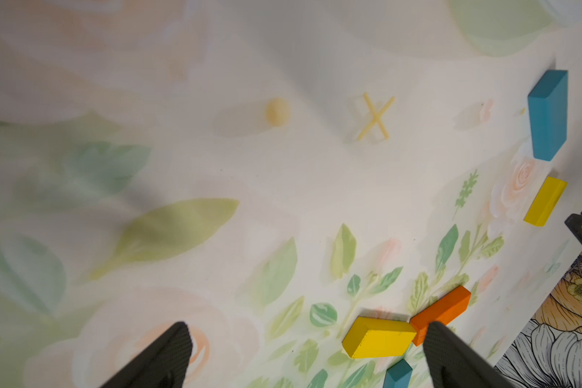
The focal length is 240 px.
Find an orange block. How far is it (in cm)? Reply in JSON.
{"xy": [445, 310], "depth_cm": 27.4}
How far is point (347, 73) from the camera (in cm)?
12.4
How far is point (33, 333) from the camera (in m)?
0.101
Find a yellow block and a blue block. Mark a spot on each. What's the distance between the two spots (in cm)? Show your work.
Yellow block: at (377, 337), depth ≈ 21.9 cm
Blue block: at (547, 99), depth ≈ 20.9 cm
Offset in the image plane ≈ 24.3 cm
Depth offset = 21.9 − 20.9 = 1.0 cm
Total distance = √(offset in the image plane² + depth offset²) = √(24.3² + 1.0²) = 24.3 cm
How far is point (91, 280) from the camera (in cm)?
10.4
